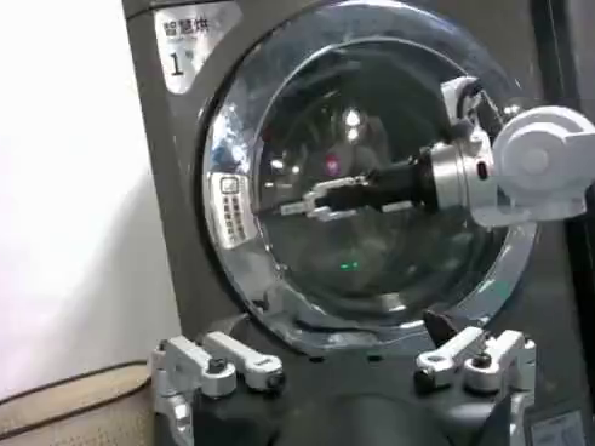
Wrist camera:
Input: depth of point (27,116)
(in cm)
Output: Approximately 140.1 centimetres.
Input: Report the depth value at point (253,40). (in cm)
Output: 57.9 centimetres.
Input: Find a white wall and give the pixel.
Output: (44,206)
